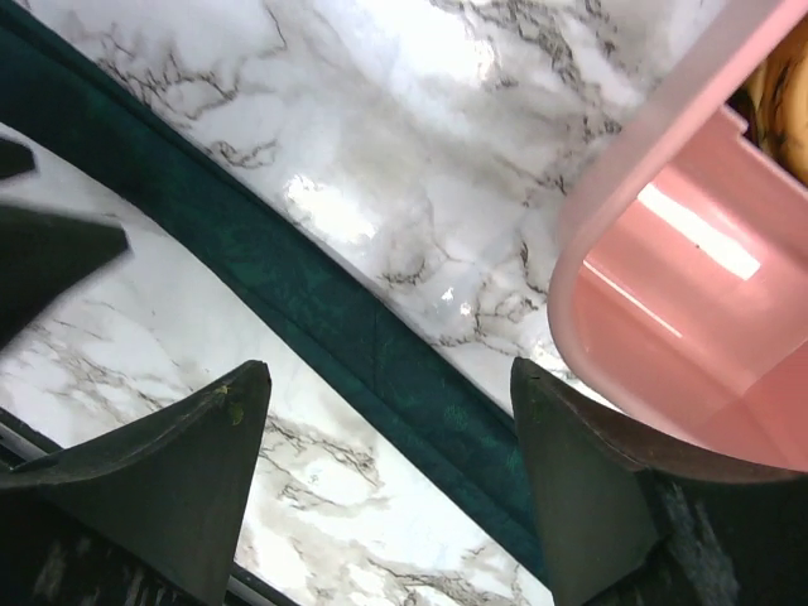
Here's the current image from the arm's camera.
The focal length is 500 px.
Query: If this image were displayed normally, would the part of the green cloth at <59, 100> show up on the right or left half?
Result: left
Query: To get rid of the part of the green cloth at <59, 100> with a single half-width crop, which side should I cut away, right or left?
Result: left
